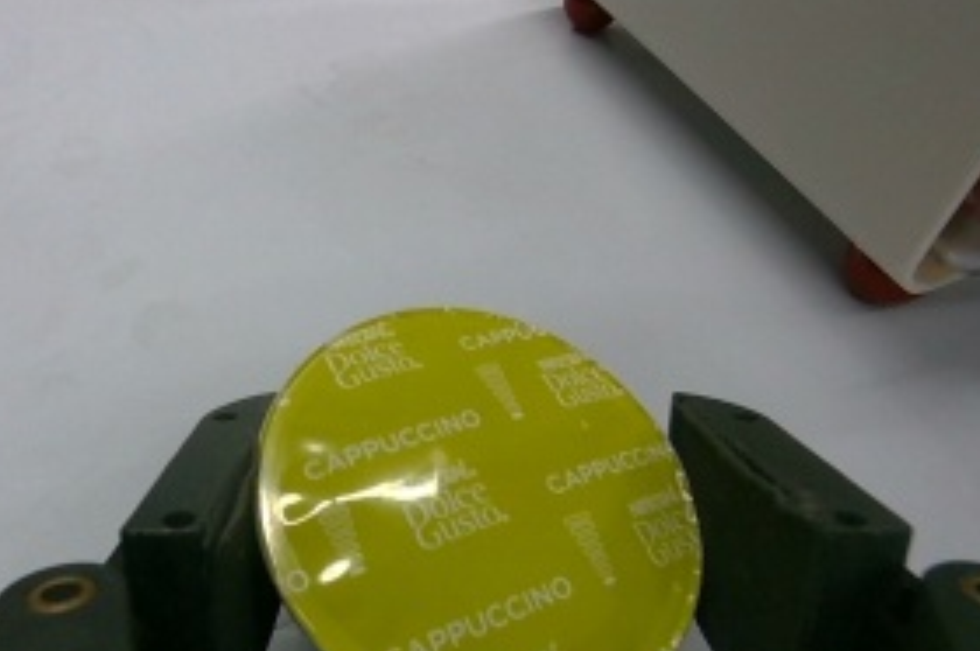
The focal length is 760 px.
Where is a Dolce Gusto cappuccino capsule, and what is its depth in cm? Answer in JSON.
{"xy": [481, 530], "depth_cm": 8.1}
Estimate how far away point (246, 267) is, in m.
0.164
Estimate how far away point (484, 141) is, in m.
0.193
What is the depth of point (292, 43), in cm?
22.5
